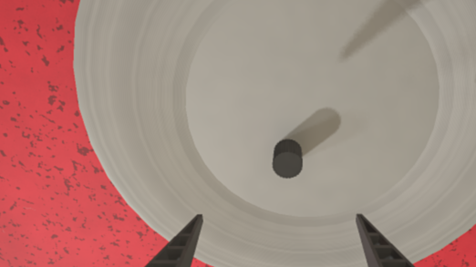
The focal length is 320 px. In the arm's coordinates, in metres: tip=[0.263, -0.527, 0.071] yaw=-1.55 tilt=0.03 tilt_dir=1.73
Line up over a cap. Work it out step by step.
Cap: at (287, 159)
Where the gripper would land: (282, 162)
Gap right in the picture ≈ 0.003 m
Gap up in the picture ≈ 0.012 m
Picture right, in the arm's axes = (cos(yaw), sin(yaw)) = (cos(-1.55), sin(-1.55)) = (0.021, -1.000)
Picture up, in the arm's axes = (-sin(yaw), cos(yaw)) = (1.000, 0.021)
Move = gap right * picture right + gap up * picture up = 0.003 * (0.021, -1.000) + 0.012 * (1.000, 0.021) = (0.012, -0.003) m
New position = tip + move = (0.263, -0.527) + (0.012, -0.003) = (0.275, -0.530) m
Distance to move = sqrt(0.012^2 + (-0.003)^2) = 0.012 m
Lined up before moving (within 0.02 m)? 0.012 < 0.02, so yes
